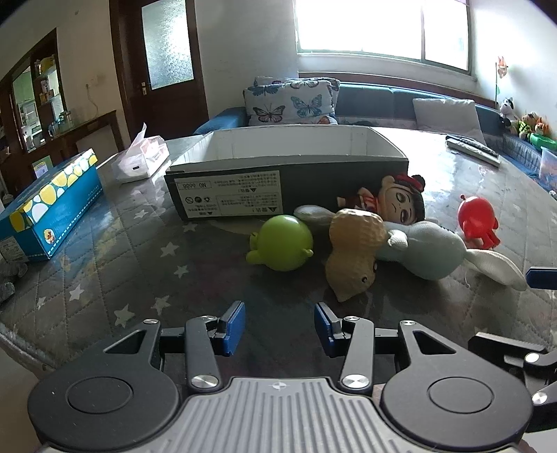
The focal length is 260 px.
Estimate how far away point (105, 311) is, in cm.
20.4
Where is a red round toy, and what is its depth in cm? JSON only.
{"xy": [477, 218], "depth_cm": 22.5}
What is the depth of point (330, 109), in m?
1.546
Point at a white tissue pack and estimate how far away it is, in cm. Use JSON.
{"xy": [139, 157], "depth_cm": 42.5}
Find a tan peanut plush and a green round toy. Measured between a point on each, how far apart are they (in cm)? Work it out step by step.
Tan peanut plush: pixel (355, 247), depth ≈ 18.6 cm
Green round toy: pixel (284, 247), depth ≈ 20.6 cm
Offset in the image plane ≈ 5.3 cm
Depth offset = 20.6 - 18.6 = 2.0 cm
Total distance = √(offset in the image plane² + depth offset²) = √(5.3² + 2.0²) = 5.7 cm
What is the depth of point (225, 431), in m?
0.043
